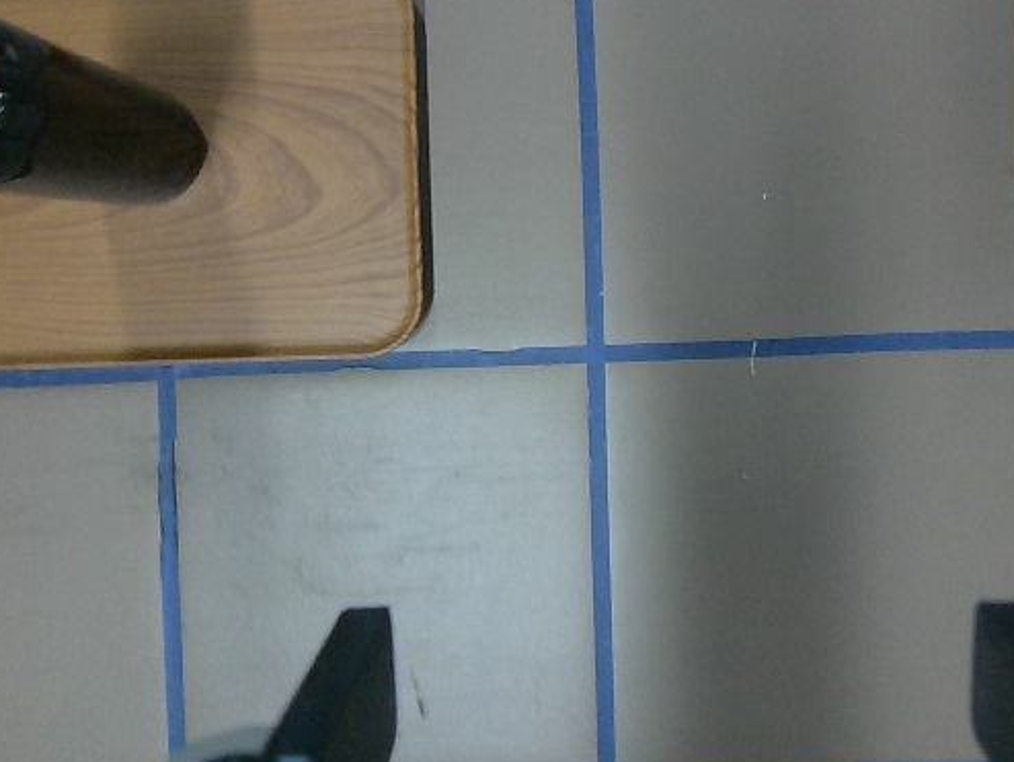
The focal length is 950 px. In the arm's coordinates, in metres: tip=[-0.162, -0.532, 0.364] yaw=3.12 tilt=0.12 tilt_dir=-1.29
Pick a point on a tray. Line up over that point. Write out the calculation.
Tray: pixel (290, 255)
Going straight down, the gripper lands at: (649, 392)
Offset right in the image ~ -0.200 m
Offset up in the image ~ 0.077 m
Image right, in the arm's axes = (cos(yaw), sin(yaw)) = (cos(3.12), sin(3.12)) = (-1.000, 0.022)
Image up, in the arm's axes = (-sin(yaw), cos(yaw)) = (-0.022, -1.000)
Move = offset right * image right + offset up * image up = -0.200 * (-1.000, 0.022) + 0.077 * (-0.022, -1.000) = (0.198, -0.081) m
New position = tip + move = (-0.162, -0.532) + (0.198, -0.081) = (0.036, -0.613) m
Length of the move = sqrt(0.198**2 + (-0.081)**2) = 0.214 m
Already lined up (within 0.02 m)? 0.214 >= 0.02, so no
